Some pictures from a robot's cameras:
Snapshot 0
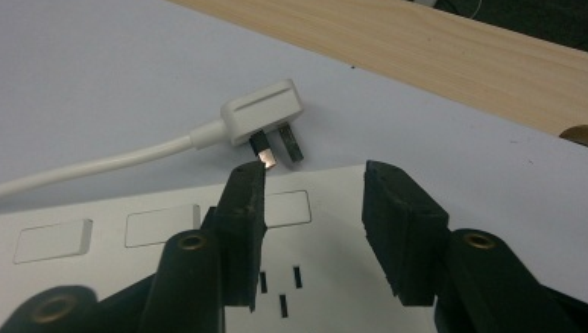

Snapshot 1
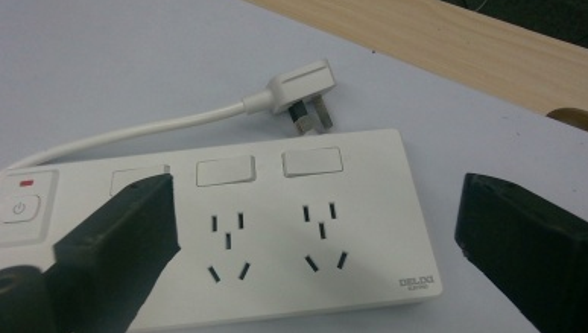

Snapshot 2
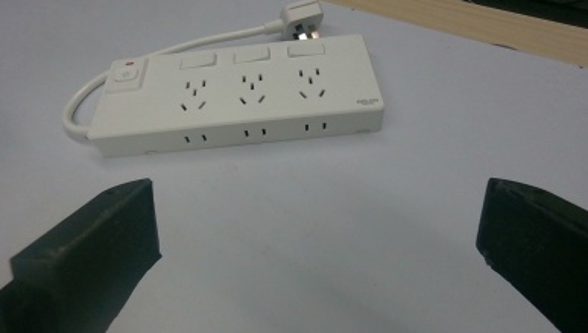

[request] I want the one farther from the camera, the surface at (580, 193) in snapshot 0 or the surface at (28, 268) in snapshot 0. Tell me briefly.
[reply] It's the surface at (580, 193) in snapshot 0.
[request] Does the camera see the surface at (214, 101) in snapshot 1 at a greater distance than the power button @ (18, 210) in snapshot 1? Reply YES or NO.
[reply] YES
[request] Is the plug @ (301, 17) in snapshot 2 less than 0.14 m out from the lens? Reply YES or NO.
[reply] NO
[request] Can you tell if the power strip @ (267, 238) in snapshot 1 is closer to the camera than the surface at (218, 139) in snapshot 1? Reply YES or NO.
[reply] YES
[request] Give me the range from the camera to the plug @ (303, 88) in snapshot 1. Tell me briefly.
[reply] Looks like 0.180 m.
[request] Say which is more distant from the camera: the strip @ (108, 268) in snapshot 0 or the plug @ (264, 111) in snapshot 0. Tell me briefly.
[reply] The plug is more distant.
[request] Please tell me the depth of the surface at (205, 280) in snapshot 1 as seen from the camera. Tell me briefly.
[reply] Depth: 0.145 m.
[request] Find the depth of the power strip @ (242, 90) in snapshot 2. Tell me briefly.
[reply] It's 0.247 m away.
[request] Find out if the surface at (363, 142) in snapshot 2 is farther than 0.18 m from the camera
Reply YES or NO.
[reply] YES
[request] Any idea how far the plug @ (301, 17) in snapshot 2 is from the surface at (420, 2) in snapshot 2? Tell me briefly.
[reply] Close to 0.174 m.
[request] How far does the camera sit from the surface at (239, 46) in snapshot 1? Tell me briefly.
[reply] Depth: 0.237 m.
